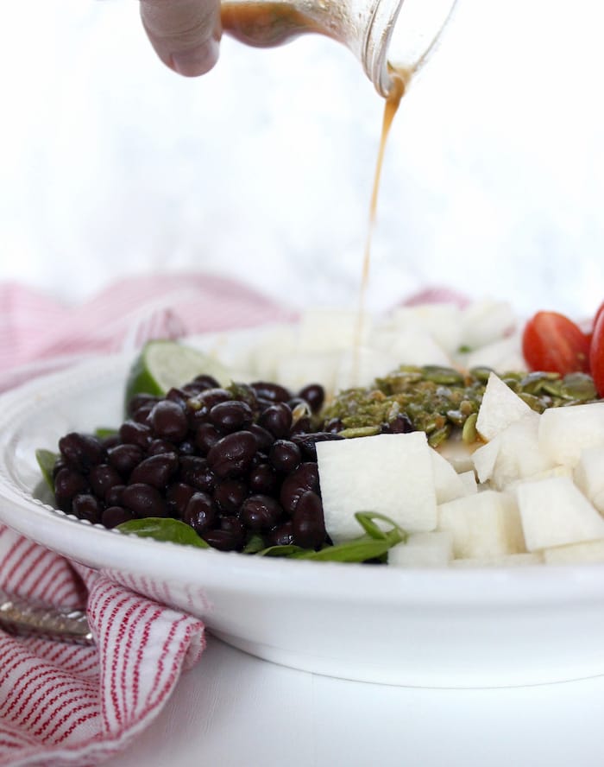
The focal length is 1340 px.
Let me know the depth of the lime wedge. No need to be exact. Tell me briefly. About 37 centimetres.
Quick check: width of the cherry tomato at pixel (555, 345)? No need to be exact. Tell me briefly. Approximately 2 centimetres.
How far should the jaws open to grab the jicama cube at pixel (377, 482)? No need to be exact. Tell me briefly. Close to 2 centimetres.
